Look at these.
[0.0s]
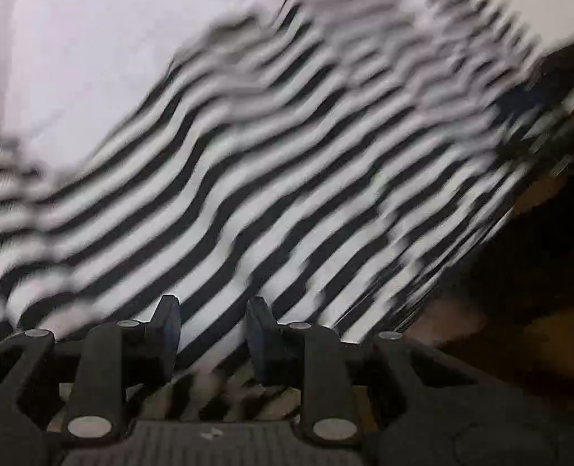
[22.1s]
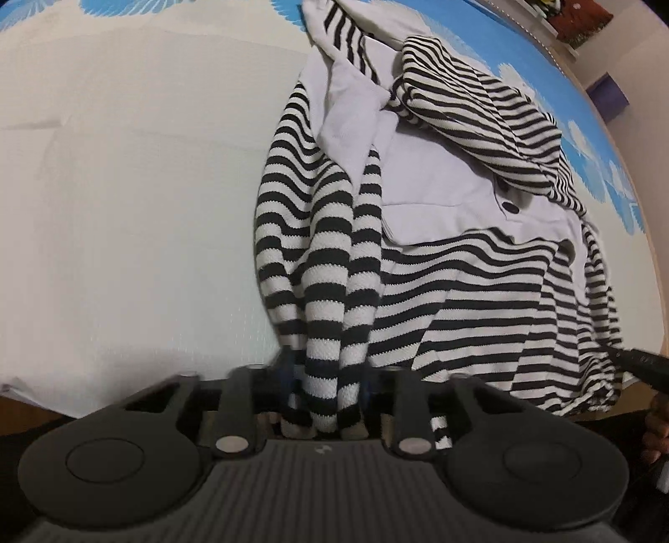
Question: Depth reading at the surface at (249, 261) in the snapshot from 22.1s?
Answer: 7.4 inches

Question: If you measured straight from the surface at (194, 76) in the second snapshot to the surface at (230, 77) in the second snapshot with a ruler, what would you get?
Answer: 1.3 inches

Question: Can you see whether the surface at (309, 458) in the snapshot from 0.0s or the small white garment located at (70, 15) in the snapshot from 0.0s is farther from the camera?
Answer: the small white garment located at (70, 15) in the snapshot from 0.0s

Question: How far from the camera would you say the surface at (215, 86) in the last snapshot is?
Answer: 8.4 inches

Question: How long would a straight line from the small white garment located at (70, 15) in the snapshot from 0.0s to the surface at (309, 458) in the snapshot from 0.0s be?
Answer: 10.1 inches

